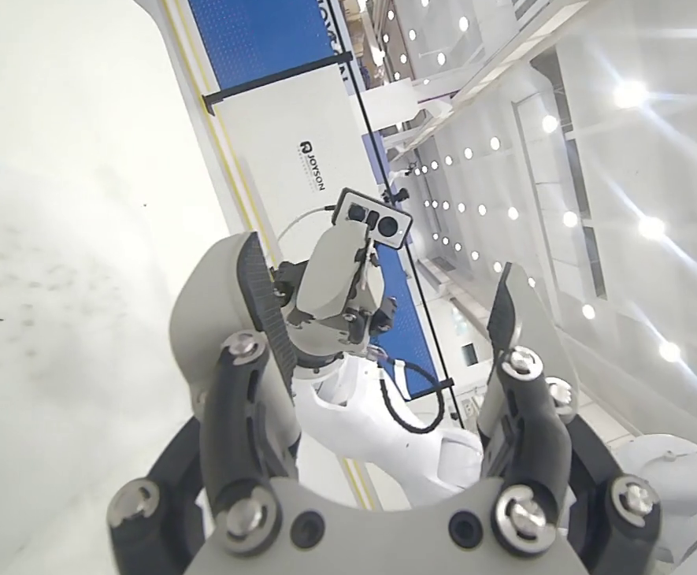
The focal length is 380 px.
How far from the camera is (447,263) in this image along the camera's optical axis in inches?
282.59

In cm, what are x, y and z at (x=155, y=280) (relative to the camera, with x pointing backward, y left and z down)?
(-37.0, 17.9, -0.7)

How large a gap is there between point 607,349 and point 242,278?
238.25 inches

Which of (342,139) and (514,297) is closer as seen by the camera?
(514,297)

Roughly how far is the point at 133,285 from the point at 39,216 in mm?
93

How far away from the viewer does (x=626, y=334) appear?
14.839 ft

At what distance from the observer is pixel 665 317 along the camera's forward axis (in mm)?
3996

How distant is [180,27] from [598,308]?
5.567 meters

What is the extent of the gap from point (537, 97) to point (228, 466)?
570.3cm

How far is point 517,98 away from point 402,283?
11.434 feet

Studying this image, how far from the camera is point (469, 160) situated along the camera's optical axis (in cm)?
617.6

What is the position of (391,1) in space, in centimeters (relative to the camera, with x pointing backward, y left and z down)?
(-579.7, -67.8, -468.2)

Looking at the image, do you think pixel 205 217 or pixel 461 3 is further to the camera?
pixel 461 3

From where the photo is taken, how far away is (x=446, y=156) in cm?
655.2

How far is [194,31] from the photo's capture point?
2.824 meters

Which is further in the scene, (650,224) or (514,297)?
(650,224)

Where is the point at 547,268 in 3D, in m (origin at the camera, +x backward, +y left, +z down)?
(-5.342, -2.990, -0.272)

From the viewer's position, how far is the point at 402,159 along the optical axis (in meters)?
6.673

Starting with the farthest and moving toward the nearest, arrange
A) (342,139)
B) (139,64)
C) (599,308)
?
(599,308)
(342,139)
(139,64)

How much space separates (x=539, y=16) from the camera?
3.705 m

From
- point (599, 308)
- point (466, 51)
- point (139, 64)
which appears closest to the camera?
point (139, 64)

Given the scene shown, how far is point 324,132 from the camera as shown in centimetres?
299.0

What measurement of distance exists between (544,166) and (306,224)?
3.592 m
